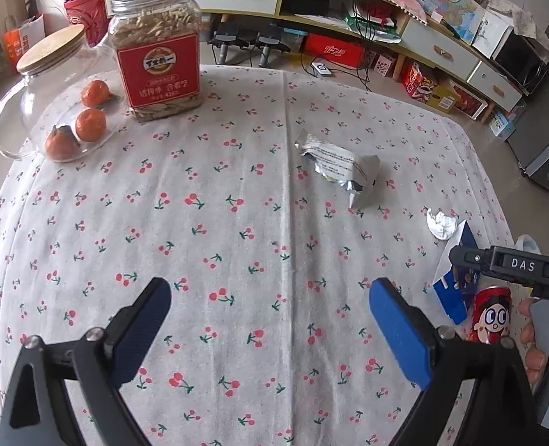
Operator: At which pixel can you see the seed jar, and how far away, in centimetres?
Robot: x=156, y=47, 17 cm
Operator: Find the crumpled white tissue. Give the pixel, then the depth in centimetres.
Robot: x=440, y=222, 25 cm
Operator: At which pixel can you see the crumpled silver wrapper, and how far away, in centimetres?
Robot: x=341, y=164, 23 cm
